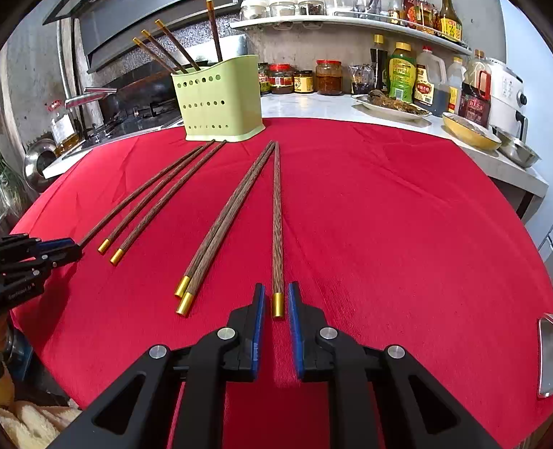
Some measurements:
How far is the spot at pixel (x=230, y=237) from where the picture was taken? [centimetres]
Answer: 17.3 cm
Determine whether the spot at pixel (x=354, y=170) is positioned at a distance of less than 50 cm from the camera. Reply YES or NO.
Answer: YES
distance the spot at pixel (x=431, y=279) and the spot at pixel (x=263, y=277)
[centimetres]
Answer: 12.0 cm
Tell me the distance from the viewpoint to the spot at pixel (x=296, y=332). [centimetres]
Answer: 7.7 cm
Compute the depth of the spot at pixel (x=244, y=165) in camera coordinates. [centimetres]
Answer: 26.4 cm
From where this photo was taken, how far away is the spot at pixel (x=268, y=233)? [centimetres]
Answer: 17.3 cm
